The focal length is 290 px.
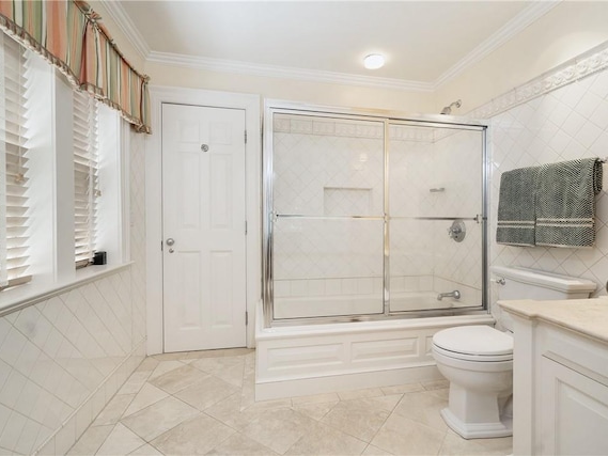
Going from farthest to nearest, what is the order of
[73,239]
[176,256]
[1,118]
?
[176,256]
[73,239]
[1,118]

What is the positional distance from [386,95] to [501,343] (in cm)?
233

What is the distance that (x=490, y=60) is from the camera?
2.15 m

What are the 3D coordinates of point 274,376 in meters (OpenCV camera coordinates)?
(-0.18, 0.91, 1.81)

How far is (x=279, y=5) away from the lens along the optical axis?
186cm

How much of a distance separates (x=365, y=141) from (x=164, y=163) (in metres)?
1.64

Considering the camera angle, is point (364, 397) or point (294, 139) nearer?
point (364, 397)

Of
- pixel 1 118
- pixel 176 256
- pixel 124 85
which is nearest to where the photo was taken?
pixel 1 118

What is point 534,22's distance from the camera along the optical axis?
70.4 inches

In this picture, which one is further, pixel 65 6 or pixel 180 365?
pixel 180 365

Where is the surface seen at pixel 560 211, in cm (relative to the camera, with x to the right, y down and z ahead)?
(137, -9, 150)

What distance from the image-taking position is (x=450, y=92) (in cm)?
264

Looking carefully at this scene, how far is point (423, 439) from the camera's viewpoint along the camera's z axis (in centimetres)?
144

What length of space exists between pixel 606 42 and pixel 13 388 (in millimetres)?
3012

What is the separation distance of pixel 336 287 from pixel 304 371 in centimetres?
80

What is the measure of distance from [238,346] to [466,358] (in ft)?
5.93

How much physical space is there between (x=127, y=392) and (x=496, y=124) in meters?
3.12

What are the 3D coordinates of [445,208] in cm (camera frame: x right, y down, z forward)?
(120, -16, 243)

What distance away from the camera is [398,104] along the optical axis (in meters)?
2.85

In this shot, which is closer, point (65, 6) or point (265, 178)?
point (65, 6)

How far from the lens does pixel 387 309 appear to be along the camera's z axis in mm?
2108

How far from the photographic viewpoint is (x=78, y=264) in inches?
70.3

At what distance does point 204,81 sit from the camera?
2.53m
